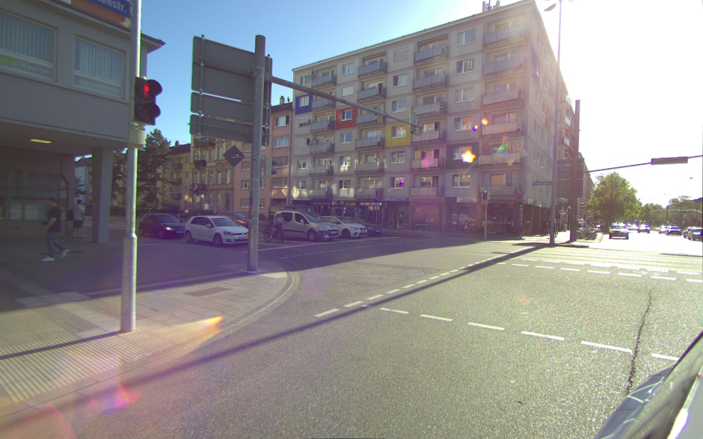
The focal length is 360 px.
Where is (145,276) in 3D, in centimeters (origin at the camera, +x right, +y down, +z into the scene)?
(-479, 140, 866)

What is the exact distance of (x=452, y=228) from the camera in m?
39.7

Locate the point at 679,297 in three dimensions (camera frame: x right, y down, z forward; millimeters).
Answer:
(6375, 1512, 6973)

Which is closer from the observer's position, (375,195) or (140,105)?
(140,105)

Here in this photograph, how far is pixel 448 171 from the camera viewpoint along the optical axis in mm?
37317

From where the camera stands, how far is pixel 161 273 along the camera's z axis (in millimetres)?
9124

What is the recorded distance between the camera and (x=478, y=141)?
35599mm

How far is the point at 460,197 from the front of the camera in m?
36.6

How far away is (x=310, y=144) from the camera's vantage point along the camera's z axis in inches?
1912

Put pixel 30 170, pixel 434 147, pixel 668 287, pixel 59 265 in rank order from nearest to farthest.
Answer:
pixel 668 287 < pixel 59 265 < pixel 30 170 < pixel 434 147

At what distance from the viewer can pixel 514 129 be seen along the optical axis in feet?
113

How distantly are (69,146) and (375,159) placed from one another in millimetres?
31796

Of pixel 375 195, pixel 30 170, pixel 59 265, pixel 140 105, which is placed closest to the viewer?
pixel 140 105

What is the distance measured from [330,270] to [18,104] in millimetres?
11198

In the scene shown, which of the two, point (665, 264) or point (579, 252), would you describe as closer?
point (665, 264)

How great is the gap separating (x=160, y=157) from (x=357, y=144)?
43732mm

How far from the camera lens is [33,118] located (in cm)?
1189

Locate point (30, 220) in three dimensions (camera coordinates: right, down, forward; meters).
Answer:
(-14.97, 0.21, 17.19)

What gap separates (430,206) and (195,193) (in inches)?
1696

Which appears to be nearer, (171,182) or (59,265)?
(59,265)

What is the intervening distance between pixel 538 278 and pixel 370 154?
3637cm

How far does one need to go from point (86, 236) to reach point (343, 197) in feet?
100

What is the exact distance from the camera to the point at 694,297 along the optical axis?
687 centimetres
